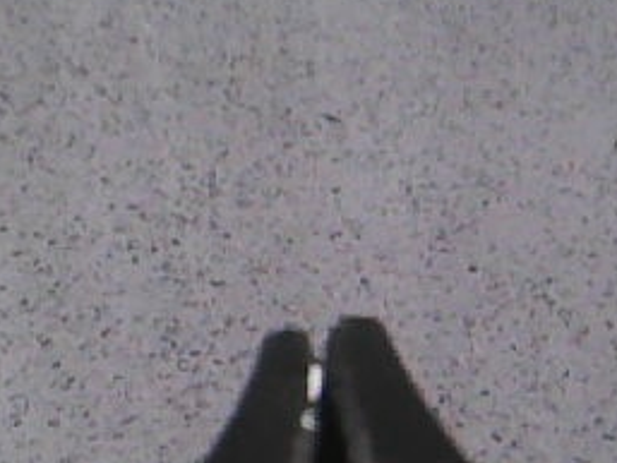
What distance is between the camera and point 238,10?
406 millimetres

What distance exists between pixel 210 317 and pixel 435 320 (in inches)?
2.28

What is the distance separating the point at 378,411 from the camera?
0.096 meters

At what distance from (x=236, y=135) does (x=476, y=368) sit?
10.8 centimetres

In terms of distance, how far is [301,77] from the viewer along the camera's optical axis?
1.248 ft

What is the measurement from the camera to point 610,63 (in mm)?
391

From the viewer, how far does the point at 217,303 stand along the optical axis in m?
0.311

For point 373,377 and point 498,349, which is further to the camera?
point 498,349

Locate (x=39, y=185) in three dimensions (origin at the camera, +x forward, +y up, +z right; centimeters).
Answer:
(34.1, 1.3, -7.7)

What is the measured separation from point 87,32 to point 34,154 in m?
0.062

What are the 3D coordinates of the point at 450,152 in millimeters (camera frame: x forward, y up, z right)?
(356, 24, 43)

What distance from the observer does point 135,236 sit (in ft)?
1.075

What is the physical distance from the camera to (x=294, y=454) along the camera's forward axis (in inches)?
3.55

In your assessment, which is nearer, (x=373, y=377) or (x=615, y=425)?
(x=373, y=377)

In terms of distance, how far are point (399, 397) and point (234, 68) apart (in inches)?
11.57

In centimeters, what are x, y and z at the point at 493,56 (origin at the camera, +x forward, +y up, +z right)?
(39.2, 5.9, 6.2)

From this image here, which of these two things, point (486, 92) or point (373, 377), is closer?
point (373, 377)

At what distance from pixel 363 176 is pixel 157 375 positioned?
9.1 cm

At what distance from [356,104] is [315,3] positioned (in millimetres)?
58

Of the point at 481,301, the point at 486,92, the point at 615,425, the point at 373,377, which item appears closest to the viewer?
the point at 373,377

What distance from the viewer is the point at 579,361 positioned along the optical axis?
11.87 inches

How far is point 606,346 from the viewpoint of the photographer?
1.000 ft

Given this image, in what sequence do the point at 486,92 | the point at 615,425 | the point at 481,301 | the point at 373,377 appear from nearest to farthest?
the point at 373,377, the point at 615,425, the point at 481,301, the point at 486,92
